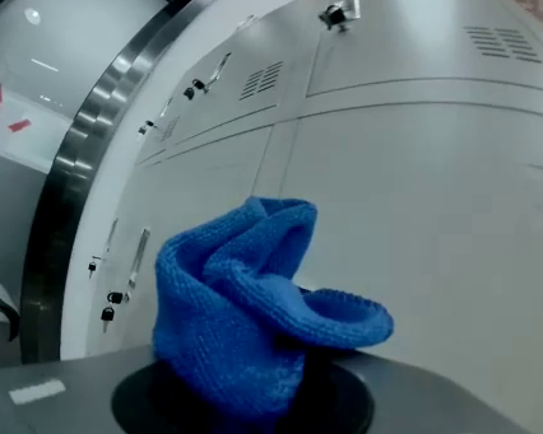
Is point [361, 265] nearer than 200 millimetres to the camera or not?
Answer: yep
Is point [110, 105] nearer than 220 millimetres to the camera or not?
Answer: nope
Is point [205, 119] nearer than 500 millimetres to the camera or not?
Answer: yep
Is point [268, 103] nearer than 300 millimetres to the camera or not?
Answer: yep
